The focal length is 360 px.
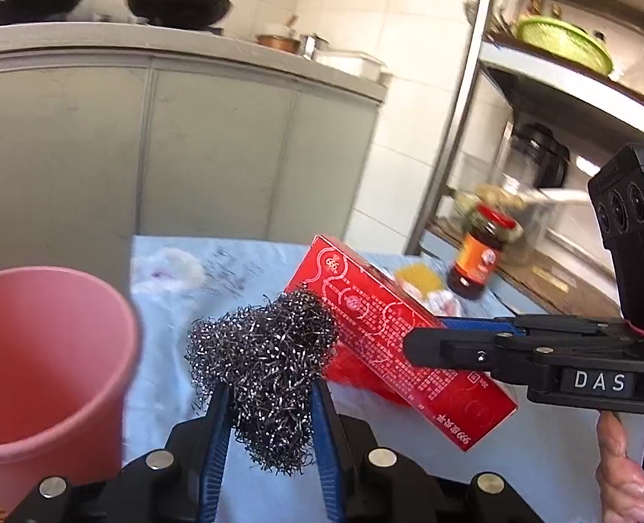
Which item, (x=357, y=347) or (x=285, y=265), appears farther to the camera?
(x=285, y=265)

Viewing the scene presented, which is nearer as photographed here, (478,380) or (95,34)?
(478,380)

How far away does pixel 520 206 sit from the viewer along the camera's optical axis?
1.865 feet

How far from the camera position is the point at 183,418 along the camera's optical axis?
0.661 feet

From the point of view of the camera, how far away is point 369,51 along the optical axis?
3.715 feet

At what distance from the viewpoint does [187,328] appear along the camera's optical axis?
10.99 inches

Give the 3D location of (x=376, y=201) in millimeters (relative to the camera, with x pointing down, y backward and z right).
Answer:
(-210, -1237, 190)

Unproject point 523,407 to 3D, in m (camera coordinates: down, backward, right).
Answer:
(0.146, -0.321, 0.223)

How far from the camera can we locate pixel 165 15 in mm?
726

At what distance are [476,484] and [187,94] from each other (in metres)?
0.82

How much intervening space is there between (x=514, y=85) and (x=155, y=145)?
2.836ft

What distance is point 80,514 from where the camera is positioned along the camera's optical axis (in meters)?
0.05

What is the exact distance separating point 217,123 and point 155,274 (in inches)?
22.21

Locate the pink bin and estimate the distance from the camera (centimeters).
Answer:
(12,367), 27.3 centimeters

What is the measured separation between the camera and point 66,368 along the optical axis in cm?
31.4

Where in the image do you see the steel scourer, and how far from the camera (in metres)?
(263, 367), 0.112 metres

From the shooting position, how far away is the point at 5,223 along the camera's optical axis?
0.51 m

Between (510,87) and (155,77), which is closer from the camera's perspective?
(155,77)

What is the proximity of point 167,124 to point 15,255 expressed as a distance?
0.43 meters
